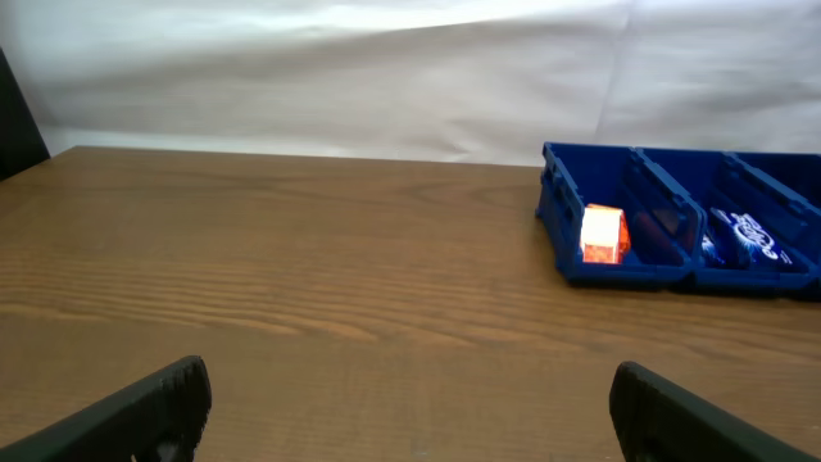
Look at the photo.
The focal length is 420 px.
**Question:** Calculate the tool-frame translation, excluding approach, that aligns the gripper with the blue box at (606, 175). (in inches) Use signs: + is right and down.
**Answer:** (8.1, 3.0)

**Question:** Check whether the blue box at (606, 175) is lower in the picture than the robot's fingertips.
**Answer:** no

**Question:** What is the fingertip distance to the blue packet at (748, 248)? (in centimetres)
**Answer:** 40.0

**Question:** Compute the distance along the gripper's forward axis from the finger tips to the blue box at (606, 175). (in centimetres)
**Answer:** 39.0

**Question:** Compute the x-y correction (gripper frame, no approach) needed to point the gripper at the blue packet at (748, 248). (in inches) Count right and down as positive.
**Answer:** (11.2, 3.9)

